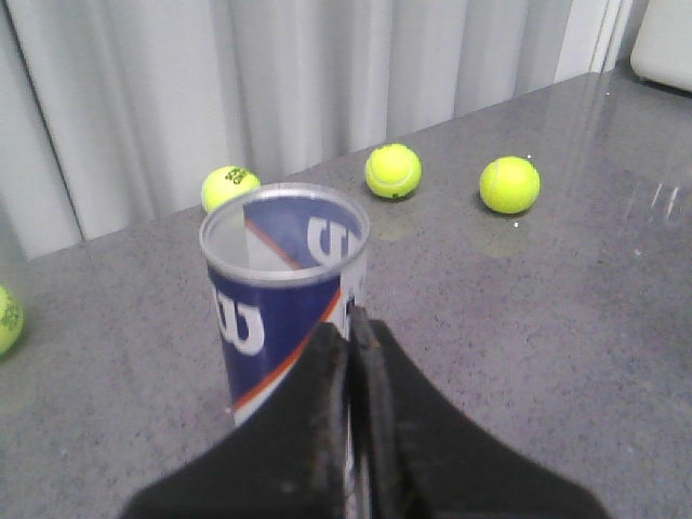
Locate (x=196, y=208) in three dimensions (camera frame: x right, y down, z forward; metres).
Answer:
(-0.188, -0.034, 0.664)

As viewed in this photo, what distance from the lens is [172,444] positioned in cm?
39.0

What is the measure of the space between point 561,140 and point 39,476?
29.56 inches

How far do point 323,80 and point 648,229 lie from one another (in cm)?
42.5

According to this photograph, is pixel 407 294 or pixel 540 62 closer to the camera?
pixel 407 294

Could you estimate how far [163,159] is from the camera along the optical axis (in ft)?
2.030

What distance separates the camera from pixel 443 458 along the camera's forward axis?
0.067 m

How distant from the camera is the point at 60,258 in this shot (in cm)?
58.2

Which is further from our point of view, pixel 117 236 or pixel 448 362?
pixel 117 236

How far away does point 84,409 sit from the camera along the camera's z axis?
0.418m

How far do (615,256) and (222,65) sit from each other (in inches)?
18.55

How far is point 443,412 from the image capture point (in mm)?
80

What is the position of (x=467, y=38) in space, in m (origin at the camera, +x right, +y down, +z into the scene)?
(0.190, -0.310, 0.840)

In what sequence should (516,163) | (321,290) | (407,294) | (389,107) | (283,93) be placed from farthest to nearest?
(389,107) → (283,93) → (516,163) → (407,294) → (321,290)

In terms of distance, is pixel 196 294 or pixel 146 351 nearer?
pixel 146 351

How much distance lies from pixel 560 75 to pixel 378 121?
0.452 m

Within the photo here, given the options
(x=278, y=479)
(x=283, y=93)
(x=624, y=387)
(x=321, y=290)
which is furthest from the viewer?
(x=283, y=93)

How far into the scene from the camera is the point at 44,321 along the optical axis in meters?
0.501

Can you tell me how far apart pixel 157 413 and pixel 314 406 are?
37.7 cm

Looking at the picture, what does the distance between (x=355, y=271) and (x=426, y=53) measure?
0.635 metres

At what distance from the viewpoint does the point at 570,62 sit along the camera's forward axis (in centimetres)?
100.8

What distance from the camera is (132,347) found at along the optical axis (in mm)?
471

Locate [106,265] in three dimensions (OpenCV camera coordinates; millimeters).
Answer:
(-257, 32, 570)
